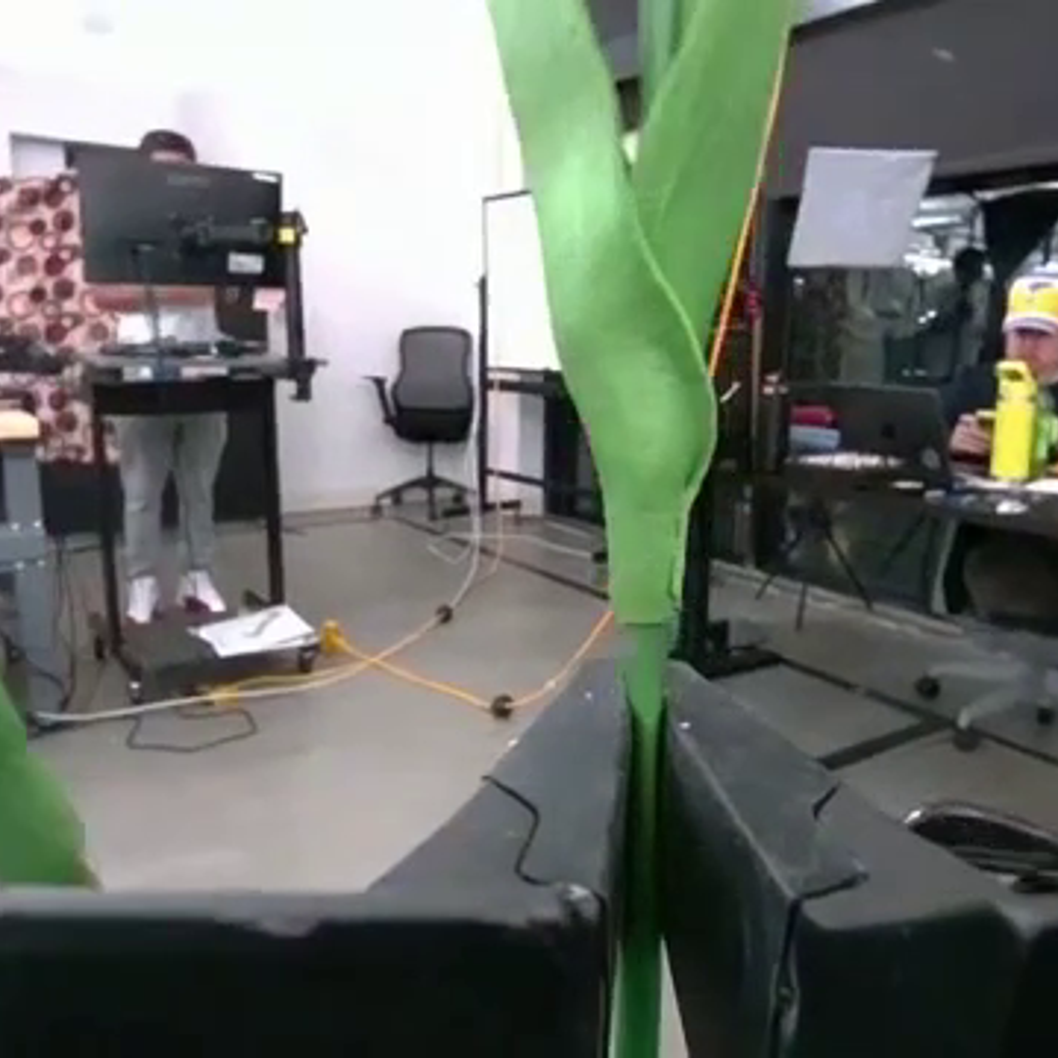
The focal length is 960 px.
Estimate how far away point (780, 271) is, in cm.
359.1
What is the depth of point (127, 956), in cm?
3.6
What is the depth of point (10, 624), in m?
2.547
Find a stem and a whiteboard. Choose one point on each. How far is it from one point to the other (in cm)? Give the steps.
Stem: at (645, 677), depth ≈ 9.6 cm
Whiteboard: at (521, 342), depth ≈ 445.8 cm
Difference in the image plane ≈ 94.4 cm
Depth difference = 445.8 − 9.6 = 436.2 cm
Total distance = √(difference in the image plane² + depth difference²) = √(94.4² + 436.2²) = 446.3 cm
